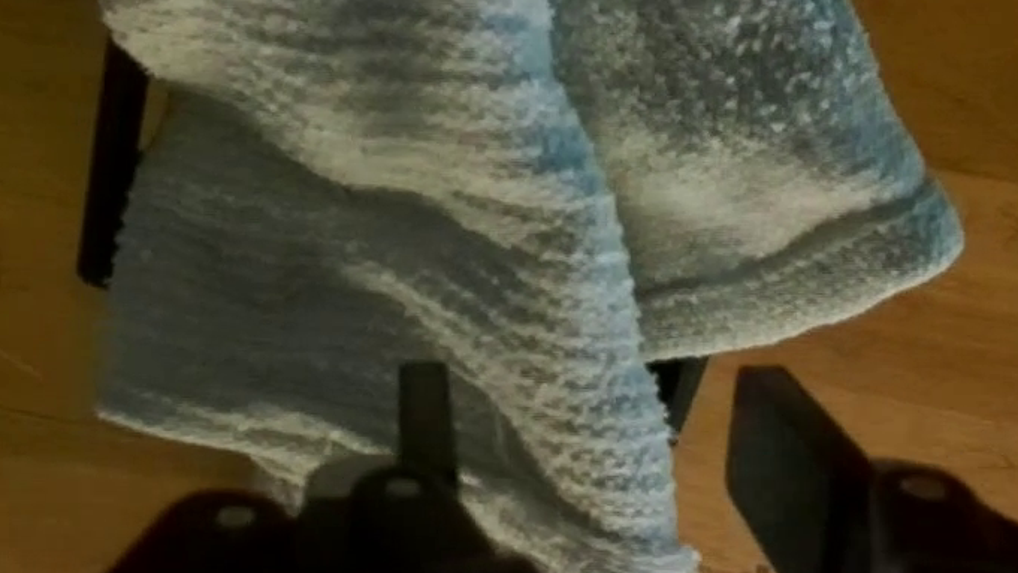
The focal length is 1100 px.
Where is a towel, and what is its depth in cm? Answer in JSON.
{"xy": [534, 160], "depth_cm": 17.4}
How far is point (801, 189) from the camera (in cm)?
19.2
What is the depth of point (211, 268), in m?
0.22
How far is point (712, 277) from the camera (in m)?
0.21
